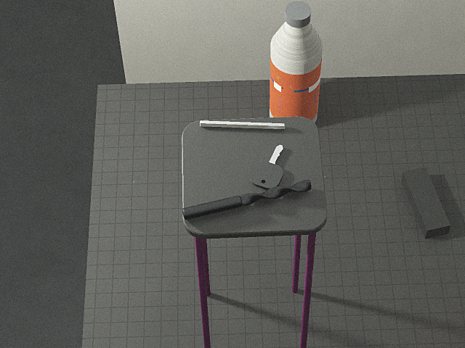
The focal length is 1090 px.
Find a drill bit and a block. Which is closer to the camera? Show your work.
Drill bit: at (243, 200), depth ≈ 95.4 cm
Block: at (425, 203), depth ≈ 130.9 cm
Depths: 95.4 < 130.9
Closer to the camera: drill bit
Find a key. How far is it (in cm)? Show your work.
Location: (268, 172)
Opposite edges: (260, 161), (283, 172)
Size in pixels = sqrt((283 - 260)^2 + (172 - 161)^2) = 25 px
True size ≈ 2.3 cm
Distance from the camera = focal length * true size / size in pixels = 1090 * 2.3 / 25 = 100.3 cm
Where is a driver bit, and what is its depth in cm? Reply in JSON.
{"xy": [243, 125], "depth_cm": 100.4}
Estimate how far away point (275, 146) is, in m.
0.996
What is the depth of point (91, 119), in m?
2.398
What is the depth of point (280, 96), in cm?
134.7
